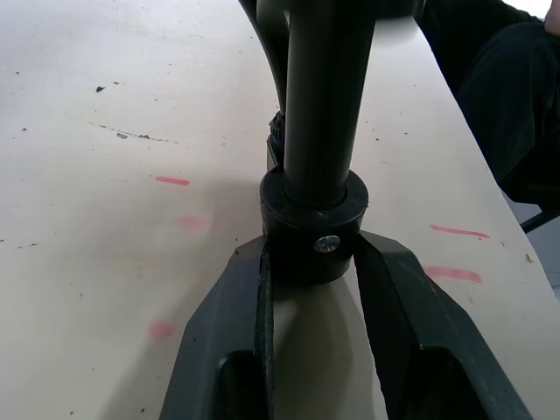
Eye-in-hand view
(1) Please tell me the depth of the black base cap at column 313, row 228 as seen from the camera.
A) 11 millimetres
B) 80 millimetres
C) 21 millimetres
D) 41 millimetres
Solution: B
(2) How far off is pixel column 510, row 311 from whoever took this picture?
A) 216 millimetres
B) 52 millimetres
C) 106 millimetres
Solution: C
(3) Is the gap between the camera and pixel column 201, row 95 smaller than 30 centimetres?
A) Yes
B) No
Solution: A
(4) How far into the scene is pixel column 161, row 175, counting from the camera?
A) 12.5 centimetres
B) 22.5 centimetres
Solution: A
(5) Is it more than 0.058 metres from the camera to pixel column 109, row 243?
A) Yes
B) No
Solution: A
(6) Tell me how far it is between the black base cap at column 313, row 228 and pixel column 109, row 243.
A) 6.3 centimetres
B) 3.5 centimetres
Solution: A
